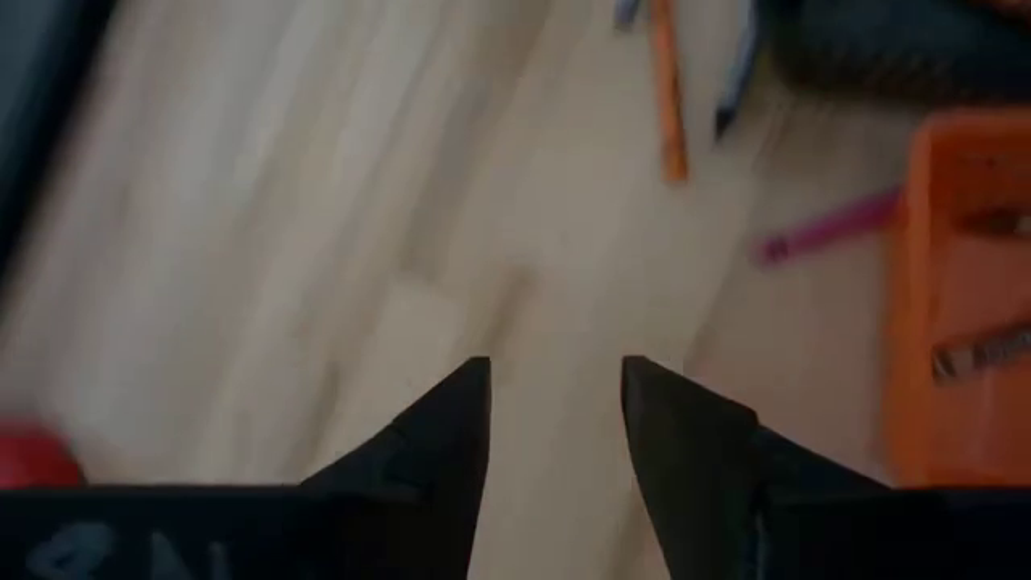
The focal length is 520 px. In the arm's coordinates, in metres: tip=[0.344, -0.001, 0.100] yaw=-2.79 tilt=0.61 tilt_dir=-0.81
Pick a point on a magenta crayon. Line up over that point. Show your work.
Magenta crayon: pixel (830, 226)
Where the gripper would land: (615, 392)
Gap right in the picture ≈ 0.082 m
Gap up in the picture ≈ 0.060 m
Picture right, in the arm's axes = (cos(yaw), sin(yaw)) = (cos(-2.79), sin(-2.79)) = (-0.939, -0.344)
Picture up, in the arm's axes = (-sin(yaw), cos(yaw)) = (0.344, -0.939)
Move = gap right · picture right + gap up · picture up = 0.082 · (-0.939, -0.344) + 0.060 · (0.344, -0.939) = (-0.056, -0.085) m
Goal = tip + move = (0.344, -0.001) + (-0.056, -0.085) = (0.288, -0.086) m
Length of the move = √((-0.056)² + (-0.085)²) = 0.102 m
Already lined up (within 0.02 m)? 0.102 ≥ 0.02, so no
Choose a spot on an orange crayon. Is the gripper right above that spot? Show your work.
Orange crayon: pixel (669, 111)
Where the gripper would land: (615, 392)
Gap right in the picture ≈ 0.027 m
Gap up in the picture ≈ 0.112 m
Picture right, in the arm's axes = (cos(yaw), sin(yaw)) = (cos(-2.79), sin(-2.79)) = (-0.939, -0.344)
Picture up, in the arm's axes = (-sin(yaw), cos(yaw)) = (0.344, -0.939)
Move = gap right · picture right + gap up · picture up = 0.027 · (-0.939, -0.344) + 0.112 · (0.344, -0.939) = (0.013, -0.114) m
Goal = tip + move = (0.344, -0.001) + (0.013, -0.114) = (0.357, -0.115) m
Length of the move = √(0.013² + (-0.114)²) = 0.115 m
Lined up (within 0.02 m)? 0.115 ≥ 0.02, so no
